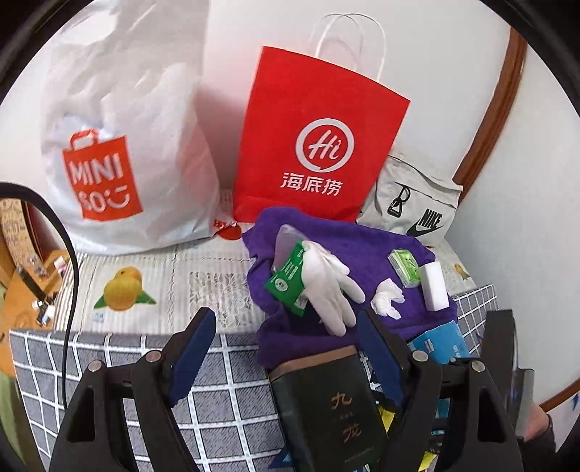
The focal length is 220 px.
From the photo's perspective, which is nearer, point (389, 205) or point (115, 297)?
point (115, 297)

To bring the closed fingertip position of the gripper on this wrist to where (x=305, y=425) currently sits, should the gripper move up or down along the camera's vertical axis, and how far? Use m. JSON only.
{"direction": "down", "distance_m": 0.102}

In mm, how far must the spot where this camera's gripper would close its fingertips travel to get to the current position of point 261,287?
115

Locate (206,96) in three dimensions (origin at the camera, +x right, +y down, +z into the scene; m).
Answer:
(-0.133, -0.259, 0.288)

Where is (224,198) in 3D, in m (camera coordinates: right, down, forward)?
(-0.110, -0.095, 0.383)

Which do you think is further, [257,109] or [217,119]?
[217,119]

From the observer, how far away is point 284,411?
16.3 cm

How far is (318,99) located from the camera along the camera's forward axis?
227mm

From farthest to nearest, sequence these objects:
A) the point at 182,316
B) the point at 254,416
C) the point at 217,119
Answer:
the point at 217,119 > the point at 182,316 > the point at 254,416

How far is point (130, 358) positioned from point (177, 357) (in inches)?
6.15

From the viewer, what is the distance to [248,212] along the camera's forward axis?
1.154 feet

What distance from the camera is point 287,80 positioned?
20.4 centimetres

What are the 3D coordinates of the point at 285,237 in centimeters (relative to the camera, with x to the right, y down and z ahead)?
(-0.1, -2.1, 33.0)

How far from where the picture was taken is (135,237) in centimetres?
22.0

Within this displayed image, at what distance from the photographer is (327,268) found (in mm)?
276

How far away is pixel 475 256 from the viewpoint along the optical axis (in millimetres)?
554

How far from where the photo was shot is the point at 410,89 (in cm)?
33.2

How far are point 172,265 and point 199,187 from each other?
0.357ft

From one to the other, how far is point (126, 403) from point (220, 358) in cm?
11.6

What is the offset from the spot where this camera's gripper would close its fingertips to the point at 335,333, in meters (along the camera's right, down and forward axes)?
(0.052, 0.052, 0.088)

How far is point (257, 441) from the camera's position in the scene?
0.506 ft

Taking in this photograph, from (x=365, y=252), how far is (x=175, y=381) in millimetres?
375

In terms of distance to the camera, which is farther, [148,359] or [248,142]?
[248,142]

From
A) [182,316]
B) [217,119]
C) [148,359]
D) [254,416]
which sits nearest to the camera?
[148,359]

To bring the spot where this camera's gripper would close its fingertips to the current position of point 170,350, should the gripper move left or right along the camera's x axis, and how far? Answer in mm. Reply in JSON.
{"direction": "left", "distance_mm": 45}

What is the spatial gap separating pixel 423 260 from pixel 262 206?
0.325 m

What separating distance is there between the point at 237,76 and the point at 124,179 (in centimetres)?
25.9
